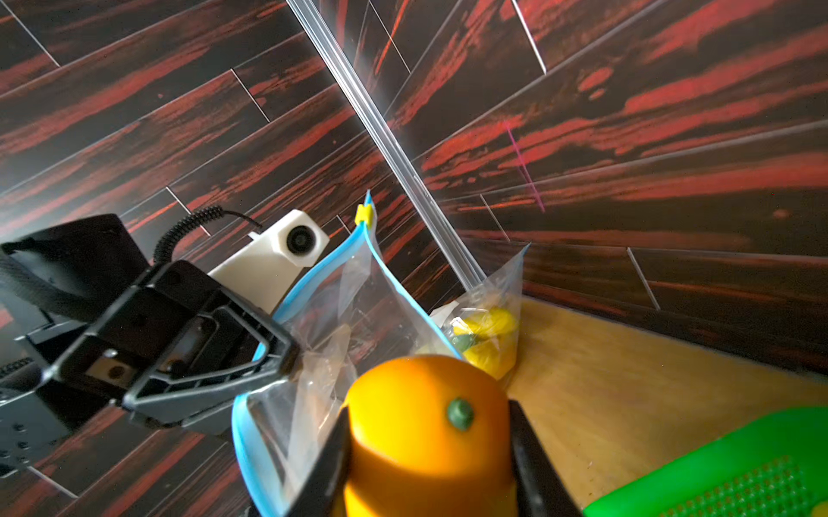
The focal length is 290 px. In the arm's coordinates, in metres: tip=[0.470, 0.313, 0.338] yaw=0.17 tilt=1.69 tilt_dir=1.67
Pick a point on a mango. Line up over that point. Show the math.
Mango: pixel (421, 438)
Going straight down, the gripper lands at: (421, 421)
Gap right in the picture ≈ 0.008 m
Gap up in the picture ≈ -0.020 m
Picture right, in the arm's axes = (cos(yaw), sin(yaw)) = (cos(0.17), sin(0.17)) = (0.986, 0.169)
Picture up, in the arm's axes = (-sin(yaw), cos(yaw)) = (-0.169, 0.986)
Move = gap right × picture right + gap up × picture up = 0.008 × (0.986, 0.169) + (-0.020) × (-0.169, 0.986) = (0.011, -0.018) m
Goal = tip + move = (0.470, 0.313) + (0.011, -0.018) = (0.481, 0.295) m
Length of the move = √(0.011² + (-0.018)²) = 0.021 m
Lined up before the move (within 0.02 m)? 0.021 ≥ 0.02, so no
